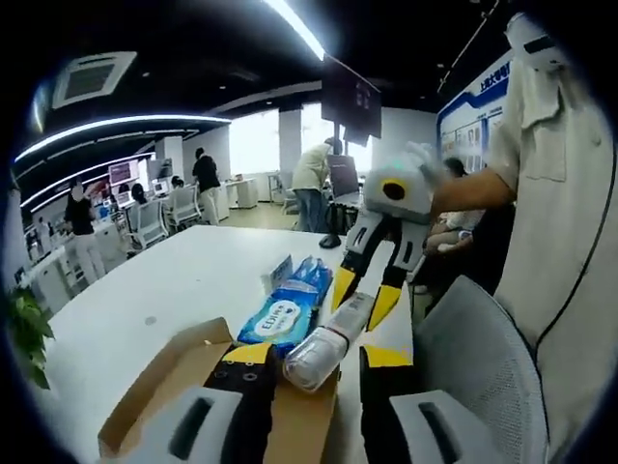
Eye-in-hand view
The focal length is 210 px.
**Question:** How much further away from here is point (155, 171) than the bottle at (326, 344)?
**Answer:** 2.263 metres

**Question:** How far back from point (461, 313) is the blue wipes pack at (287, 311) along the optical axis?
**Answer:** 0.111 metres

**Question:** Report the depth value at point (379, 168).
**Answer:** 0.179 metres

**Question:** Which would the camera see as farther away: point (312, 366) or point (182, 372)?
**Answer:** point (182, 372)

